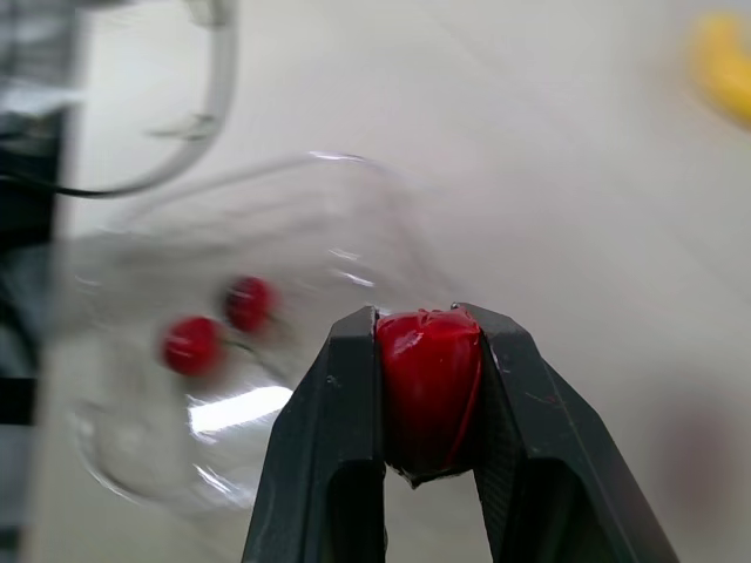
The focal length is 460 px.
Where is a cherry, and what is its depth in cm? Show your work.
Pixel: (191, 345)
Endpoints: (191, 317), (191, 377)
Size in the image = 377 - 317 = 60 px
True size ≈ 3.2 cm
Depth = focal length · true size / size in the image = 460 · 3.2 / 60 = 24.5 cm
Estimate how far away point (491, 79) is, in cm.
41.3
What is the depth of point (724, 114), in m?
0.358
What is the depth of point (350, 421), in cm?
6.2
